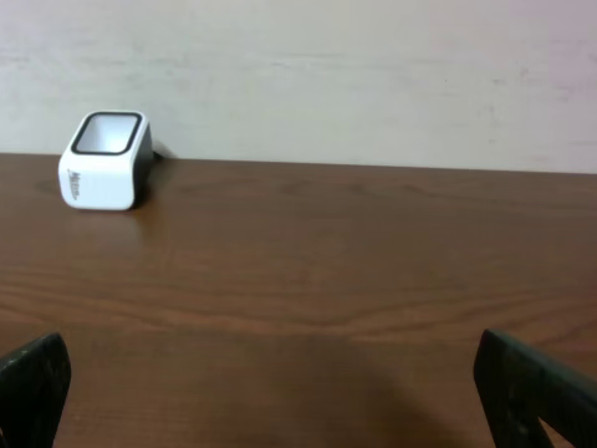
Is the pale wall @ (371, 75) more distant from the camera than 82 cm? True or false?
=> False.
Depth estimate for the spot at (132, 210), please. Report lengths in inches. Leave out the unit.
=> 18.1
